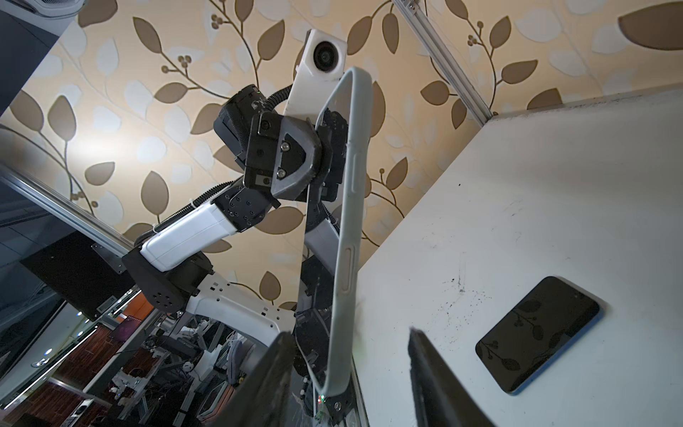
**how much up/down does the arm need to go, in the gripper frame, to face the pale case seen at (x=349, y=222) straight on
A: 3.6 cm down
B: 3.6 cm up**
B

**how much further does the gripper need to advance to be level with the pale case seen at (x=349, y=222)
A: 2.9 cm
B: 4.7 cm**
A

